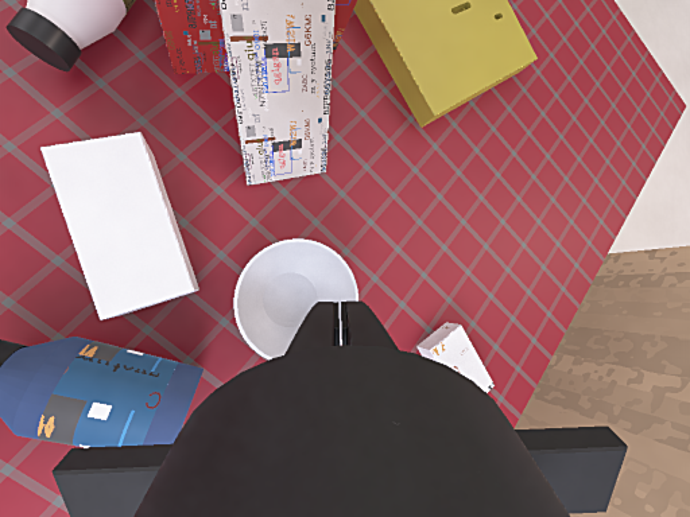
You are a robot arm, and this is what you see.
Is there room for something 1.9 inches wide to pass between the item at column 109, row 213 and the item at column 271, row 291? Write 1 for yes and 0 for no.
0
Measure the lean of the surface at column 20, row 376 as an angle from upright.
Approx. 54°
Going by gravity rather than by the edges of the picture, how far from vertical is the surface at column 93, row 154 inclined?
Approx. 90°
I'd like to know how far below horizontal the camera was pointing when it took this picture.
Approx. 70°
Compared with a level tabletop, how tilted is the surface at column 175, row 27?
Approx. 90°
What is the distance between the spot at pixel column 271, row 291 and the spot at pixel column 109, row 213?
Approx. 4.3 inches
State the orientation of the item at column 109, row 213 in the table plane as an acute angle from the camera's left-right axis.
Approx. 71°
